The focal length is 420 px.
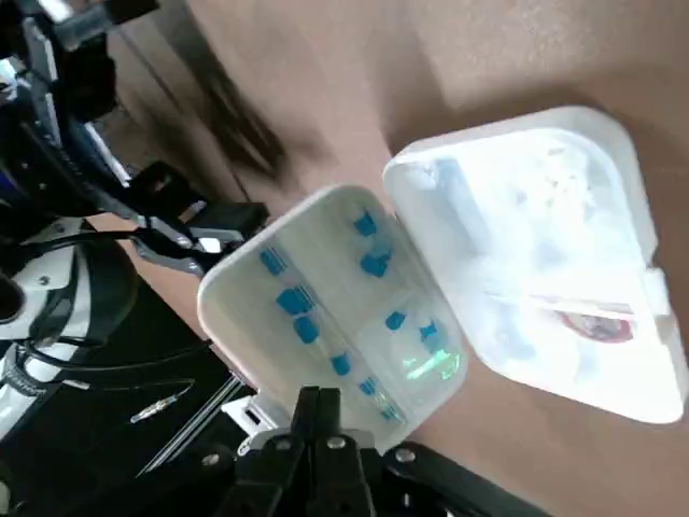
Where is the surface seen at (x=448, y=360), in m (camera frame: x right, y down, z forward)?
(0.044, 0.043, 0.179)

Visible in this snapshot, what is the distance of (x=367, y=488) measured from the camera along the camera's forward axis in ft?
0.27

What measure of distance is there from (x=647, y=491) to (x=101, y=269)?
0.34 meters

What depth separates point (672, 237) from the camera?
10.9 cm

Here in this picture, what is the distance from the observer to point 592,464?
219mm

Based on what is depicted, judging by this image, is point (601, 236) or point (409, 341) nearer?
point (601, 236)

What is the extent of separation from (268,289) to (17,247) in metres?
0.16

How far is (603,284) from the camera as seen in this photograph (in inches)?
4.53

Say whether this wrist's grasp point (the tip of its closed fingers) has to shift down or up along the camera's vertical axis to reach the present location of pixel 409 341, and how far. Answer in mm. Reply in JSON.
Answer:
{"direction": "up", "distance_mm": 21}

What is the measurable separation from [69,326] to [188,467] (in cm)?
23.2

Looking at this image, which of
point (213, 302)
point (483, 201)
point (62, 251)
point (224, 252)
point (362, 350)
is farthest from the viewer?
point (62, 251)

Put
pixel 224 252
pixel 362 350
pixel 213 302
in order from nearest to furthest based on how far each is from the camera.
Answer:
pixel 213 302
pixel 362 350
pixel 224 252

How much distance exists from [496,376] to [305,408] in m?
0.13

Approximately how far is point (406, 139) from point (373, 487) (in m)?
0.11

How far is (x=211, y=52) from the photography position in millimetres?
189

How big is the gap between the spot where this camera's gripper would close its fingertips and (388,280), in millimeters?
54

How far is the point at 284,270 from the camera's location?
152 millimetres

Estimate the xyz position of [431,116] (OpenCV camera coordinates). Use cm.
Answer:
(2.7, -4.6, 13.4)

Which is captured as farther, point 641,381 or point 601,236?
point 641,381

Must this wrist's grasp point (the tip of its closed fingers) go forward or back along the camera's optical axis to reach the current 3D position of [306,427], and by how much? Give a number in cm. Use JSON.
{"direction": "back", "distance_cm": 3.6}

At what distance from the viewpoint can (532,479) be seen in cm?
29.0

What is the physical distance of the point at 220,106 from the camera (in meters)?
0.22

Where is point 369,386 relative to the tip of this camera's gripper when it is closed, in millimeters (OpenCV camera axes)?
(18, -4, 13)

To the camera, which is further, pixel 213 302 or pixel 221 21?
pixel 221 21

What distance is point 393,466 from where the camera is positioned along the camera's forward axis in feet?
0.33

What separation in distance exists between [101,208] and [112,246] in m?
0.07

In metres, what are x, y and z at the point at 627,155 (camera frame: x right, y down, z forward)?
(0.062, -0.023, 0.091)
